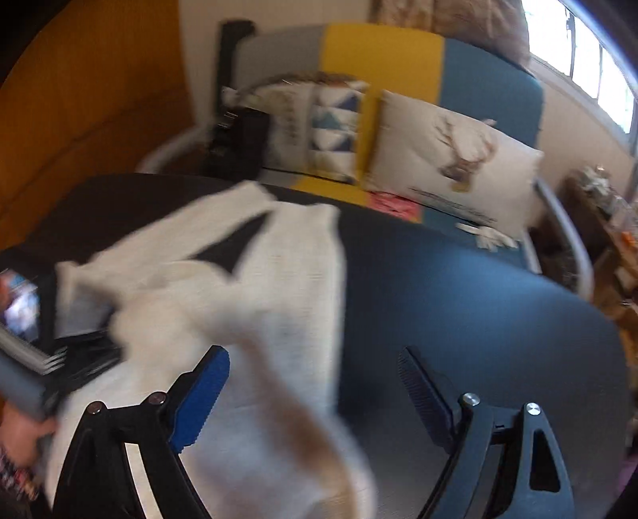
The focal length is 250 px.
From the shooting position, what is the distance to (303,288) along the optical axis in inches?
9.21

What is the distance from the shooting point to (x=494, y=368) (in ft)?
0.582

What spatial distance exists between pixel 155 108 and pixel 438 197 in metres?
1.399

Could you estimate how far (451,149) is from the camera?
530 millimetres

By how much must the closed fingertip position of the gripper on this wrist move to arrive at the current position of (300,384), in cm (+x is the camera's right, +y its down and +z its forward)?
(-1.2, 4.5, 4.8)

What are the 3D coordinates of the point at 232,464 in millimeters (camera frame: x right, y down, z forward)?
(-60, 136, 134)

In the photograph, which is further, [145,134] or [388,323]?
[145,134]

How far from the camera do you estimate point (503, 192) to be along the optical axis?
530 millimetres

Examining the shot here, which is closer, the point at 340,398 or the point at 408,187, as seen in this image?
the point at 340,398

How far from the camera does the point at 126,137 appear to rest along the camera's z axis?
78.7 cm

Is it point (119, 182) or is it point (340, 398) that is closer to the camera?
point (340, 398)

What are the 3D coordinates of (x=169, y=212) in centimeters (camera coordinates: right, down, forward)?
(-23.2, -10.7, 33.5)

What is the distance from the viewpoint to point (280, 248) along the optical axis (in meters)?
0.270

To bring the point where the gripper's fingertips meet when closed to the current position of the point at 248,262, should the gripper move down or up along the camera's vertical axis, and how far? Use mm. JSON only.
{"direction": "up", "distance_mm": 54}

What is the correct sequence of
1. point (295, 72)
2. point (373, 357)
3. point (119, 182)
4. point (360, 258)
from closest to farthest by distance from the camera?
point (373, 357)
point (360, 258)
point (119, 182)
point (295, 72)

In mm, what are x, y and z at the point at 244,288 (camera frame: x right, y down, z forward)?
(-68, 9, 236)

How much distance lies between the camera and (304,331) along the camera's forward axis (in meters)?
0.206

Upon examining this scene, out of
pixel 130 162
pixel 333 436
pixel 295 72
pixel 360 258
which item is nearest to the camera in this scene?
pixel 333 436

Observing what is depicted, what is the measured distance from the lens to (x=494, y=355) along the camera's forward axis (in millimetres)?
185

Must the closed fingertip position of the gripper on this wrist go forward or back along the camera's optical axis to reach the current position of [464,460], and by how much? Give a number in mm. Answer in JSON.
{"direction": "back", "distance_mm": 88}

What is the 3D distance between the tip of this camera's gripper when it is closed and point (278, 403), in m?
0.074

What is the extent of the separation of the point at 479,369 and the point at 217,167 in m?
0.837

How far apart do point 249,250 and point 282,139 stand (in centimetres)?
60.0

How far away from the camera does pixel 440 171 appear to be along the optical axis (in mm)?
571

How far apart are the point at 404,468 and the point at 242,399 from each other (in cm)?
13.6

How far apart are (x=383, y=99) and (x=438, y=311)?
67.9 centimetres

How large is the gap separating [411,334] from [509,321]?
13.1 centimetres
